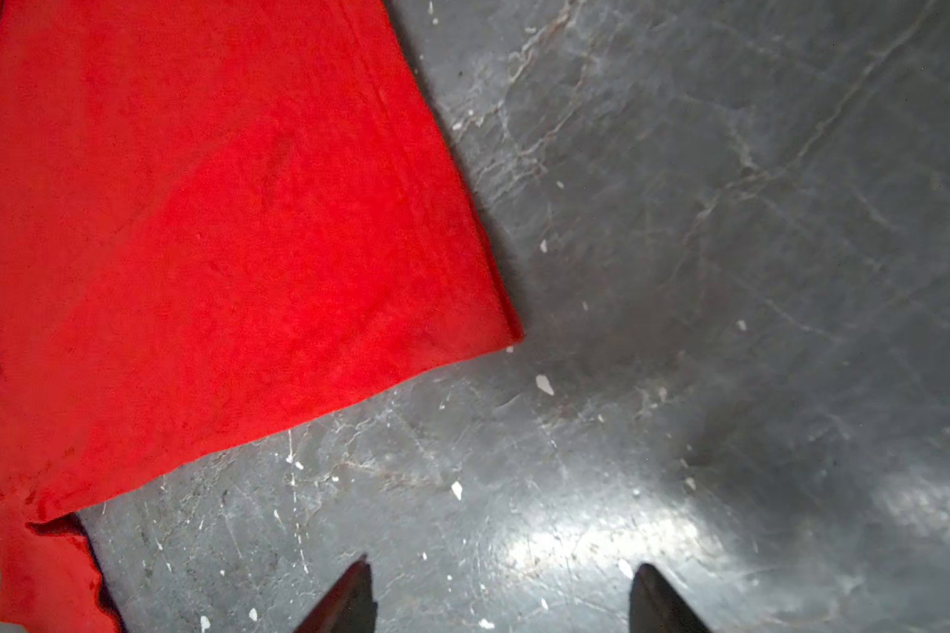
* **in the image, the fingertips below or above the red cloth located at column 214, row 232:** below
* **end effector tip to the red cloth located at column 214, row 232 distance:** 17.7 cm
